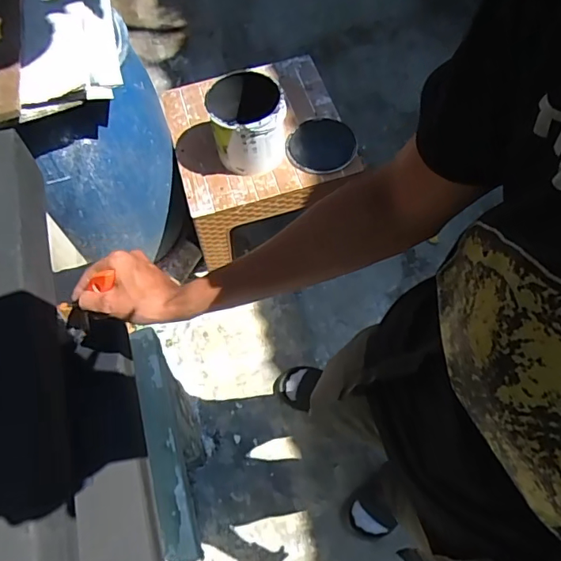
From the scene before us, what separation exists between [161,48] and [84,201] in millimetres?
1479

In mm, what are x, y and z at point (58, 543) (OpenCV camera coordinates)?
(-154, 182, 362)

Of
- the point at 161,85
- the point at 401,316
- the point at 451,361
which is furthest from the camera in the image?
the point at 161,85

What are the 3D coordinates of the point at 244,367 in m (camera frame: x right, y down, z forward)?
(-0.107, 0.251, 1.475)

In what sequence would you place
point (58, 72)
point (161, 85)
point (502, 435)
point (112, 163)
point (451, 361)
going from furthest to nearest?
point (161, 85), point (112, 163), point (58, 72), point (451, 361), point (502, 435)

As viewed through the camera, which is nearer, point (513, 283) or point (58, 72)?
point (513, 283)

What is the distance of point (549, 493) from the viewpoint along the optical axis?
0.957ft

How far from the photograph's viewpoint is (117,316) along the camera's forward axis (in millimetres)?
536

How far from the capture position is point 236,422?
142.1cm

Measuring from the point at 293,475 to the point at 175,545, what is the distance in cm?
58.8

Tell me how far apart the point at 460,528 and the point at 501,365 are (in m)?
0.230

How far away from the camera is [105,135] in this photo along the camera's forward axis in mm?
1006

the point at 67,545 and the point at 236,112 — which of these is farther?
the point at 236,112

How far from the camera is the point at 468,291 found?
1.095 feet

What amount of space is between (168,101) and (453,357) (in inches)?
48.72

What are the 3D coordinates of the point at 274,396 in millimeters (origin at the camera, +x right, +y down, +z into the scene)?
(-16, 327, 1441)

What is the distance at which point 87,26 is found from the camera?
932 millimetres

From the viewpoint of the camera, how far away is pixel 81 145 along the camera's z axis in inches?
38.84

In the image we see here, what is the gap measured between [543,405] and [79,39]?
0.981m

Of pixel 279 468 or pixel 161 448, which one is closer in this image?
pixel 161 448

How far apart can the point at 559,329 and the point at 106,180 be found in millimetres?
1023

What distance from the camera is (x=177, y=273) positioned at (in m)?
1.579

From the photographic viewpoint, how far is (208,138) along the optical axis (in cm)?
134.3
